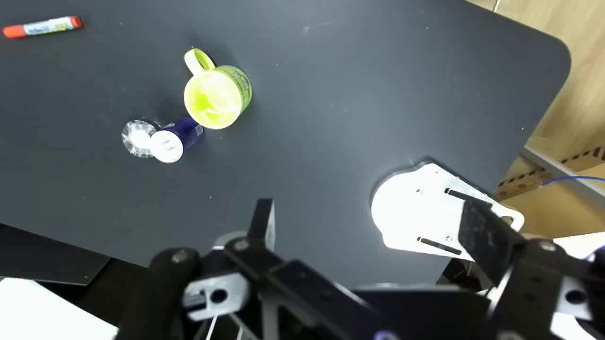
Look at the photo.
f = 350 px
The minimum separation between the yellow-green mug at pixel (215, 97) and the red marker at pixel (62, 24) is 19.6cm.
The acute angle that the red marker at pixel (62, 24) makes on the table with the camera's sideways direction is 8 degrees.
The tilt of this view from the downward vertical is 23 degrees.
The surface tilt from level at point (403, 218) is 0 degrees.
